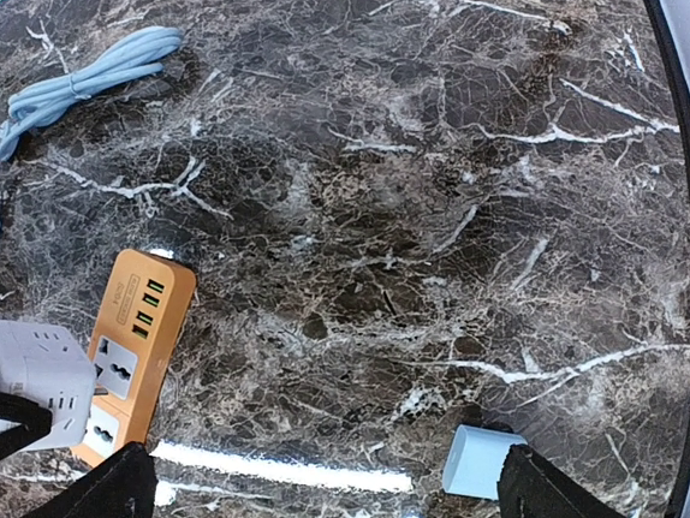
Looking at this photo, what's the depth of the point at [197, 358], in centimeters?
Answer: Approx. 26.1 cm
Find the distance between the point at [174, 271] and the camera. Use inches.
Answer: Approx. 9.4 in
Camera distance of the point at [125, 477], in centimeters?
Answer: Approx. 7.6 cm
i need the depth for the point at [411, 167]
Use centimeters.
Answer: Approx. 26.5 cm
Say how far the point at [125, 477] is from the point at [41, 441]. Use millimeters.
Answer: Approx. 142 mm
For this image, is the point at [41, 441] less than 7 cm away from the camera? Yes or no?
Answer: No
